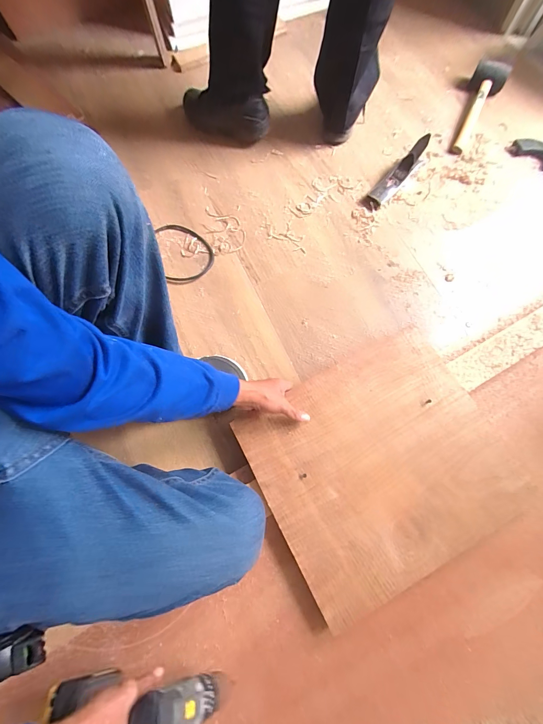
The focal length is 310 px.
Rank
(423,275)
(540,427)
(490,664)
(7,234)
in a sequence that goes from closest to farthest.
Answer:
1. (7,234)
2. (490,664)
3. (540,427)
4. (423,275)

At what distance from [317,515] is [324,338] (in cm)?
37.7

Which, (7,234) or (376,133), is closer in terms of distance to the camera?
(7,234)

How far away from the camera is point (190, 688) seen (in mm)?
417

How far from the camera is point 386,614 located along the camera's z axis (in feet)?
1.794

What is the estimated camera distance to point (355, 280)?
0.770 m

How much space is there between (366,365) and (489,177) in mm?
639

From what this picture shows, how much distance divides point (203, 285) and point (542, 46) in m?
1.207

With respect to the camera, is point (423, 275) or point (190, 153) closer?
point (423, 275)

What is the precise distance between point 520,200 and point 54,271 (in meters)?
1.043

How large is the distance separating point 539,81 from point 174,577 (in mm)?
1442

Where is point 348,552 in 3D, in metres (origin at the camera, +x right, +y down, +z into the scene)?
(0.137, 0.339, 0.552)

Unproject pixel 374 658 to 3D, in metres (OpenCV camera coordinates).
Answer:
(0.176, 0.507, 0.529)

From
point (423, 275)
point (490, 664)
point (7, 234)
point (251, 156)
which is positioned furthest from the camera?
point (251, 156)

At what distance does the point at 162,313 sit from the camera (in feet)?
1.379

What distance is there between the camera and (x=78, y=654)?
0.549 metres

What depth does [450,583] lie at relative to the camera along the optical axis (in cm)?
55.2

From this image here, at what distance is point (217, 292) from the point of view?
772 mm

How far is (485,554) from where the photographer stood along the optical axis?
56.7 centimetres

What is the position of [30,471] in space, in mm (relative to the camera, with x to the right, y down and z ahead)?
(-248, 112, 318)

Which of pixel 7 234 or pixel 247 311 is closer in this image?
pixel 7 234

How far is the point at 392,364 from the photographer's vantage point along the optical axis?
2.132 ft

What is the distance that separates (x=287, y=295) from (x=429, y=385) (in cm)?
37.7
